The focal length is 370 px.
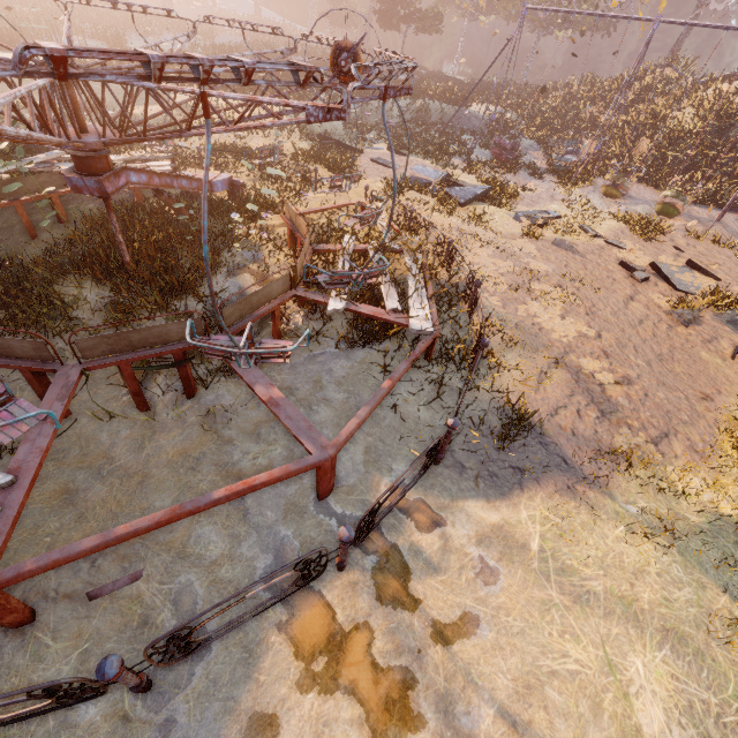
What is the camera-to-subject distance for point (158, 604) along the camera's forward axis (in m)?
3.79

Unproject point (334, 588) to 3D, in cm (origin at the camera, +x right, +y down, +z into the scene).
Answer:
(-37, 242, 407)

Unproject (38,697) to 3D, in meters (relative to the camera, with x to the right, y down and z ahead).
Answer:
(-2.42, 2.40, 2.71)

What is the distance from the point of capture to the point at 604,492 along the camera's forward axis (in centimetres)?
508

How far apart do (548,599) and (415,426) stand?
2713 mm

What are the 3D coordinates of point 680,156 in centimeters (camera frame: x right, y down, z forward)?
(1638, -1117, 1938)

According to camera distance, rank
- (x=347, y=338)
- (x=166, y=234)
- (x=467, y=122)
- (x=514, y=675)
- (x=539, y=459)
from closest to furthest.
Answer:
(x=514, y=675) → (x=539, y=459) → (x=347, y=338) → (x=166, y=234) → (x=467, y=122)

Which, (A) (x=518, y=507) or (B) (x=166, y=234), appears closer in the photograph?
(A) (x=518, y=507)

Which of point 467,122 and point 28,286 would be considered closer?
point 28,286

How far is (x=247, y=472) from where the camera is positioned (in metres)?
4.97

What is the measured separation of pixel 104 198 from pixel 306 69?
5.53 meters

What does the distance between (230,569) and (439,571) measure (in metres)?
2.39

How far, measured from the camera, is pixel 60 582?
3.85 m

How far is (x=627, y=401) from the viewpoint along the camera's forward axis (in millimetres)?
6590

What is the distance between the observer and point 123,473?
5105 millimetres

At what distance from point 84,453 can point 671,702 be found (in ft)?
24.4

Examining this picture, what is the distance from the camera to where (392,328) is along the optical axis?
745 cm

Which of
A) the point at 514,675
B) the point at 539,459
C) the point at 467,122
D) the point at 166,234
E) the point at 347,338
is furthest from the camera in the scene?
the point at 467,122

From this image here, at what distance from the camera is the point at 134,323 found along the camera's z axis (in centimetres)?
687

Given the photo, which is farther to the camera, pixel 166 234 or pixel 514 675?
pixel 166 234

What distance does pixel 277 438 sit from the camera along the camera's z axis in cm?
538

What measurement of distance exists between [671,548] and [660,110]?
94.9ft

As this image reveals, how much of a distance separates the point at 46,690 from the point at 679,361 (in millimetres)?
11092
